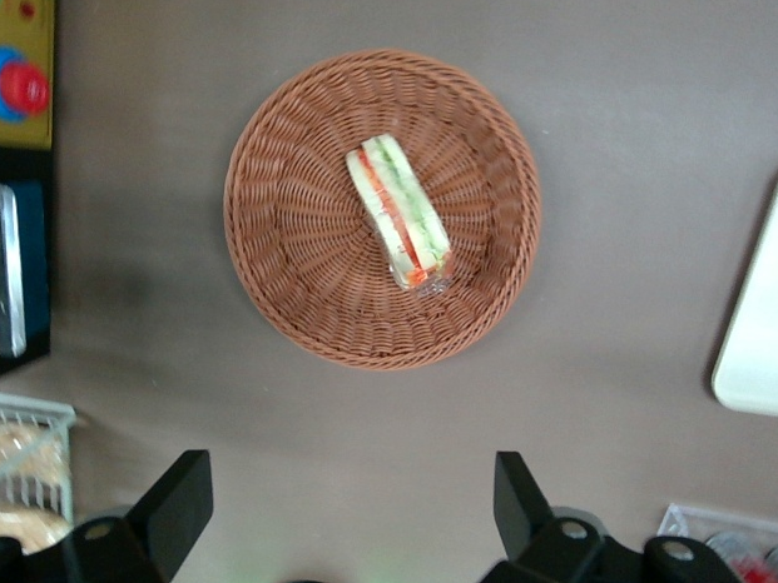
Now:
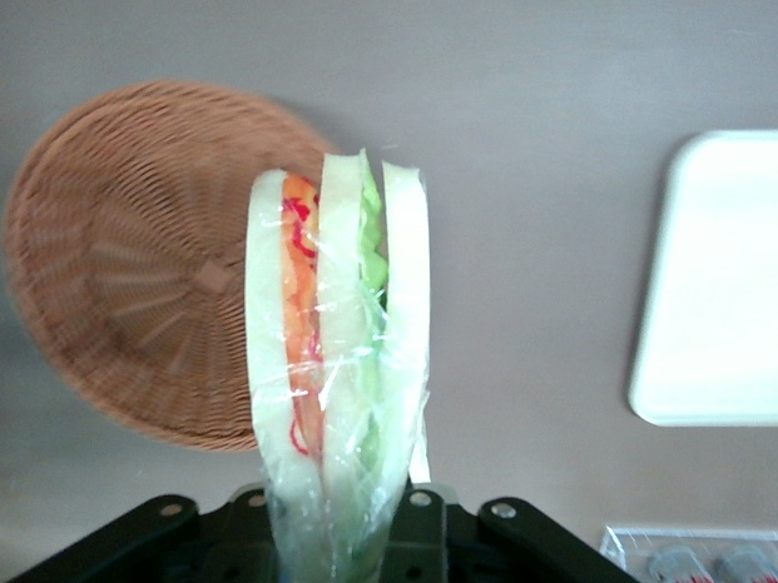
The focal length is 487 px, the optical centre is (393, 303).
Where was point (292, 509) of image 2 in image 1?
moved
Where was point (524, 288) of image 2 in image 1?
[635, 268]
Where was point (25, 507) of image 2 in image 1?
[161, 404]
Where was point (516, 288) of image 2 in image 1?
[628, 267]
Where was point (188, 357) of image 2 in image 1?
[339, 286]
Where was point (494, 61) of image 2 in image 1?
[645, 73]
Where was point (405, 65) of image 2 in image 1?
[572, 67]
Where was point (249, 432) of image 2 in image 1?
[386, 354]
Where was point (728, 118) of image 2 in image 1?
out of view
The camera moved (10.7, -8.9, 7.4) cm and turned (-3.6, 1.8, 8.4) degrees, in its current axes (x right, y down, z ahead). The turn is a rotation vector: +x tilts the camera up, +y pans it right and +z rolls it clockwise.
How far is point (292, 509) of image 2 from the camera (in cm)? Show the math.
Same point in image 1: it moved, so can't triangulate
Estimated depth ≈ 10.5 cm
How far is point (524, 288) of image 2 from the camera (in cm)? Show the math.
Same point in image 1: (635, 268)
Lens distortion: small
Corrected for the turn = (635, 268) rotated by (3.6, -1.8, -8.4) degrees = (608, 204)
Shift in x = 608 − 524 = 84 px
Pixels from centre = 608 − 393 = 215 px
Depth = (focal length × move right − pixels from centre × move ahead) / shift = (487 × 10.7 − 215 × 7.4) / 84 = (5210.9 − 1591) / 84 = 3619.9 / 84 = 43.1 cm
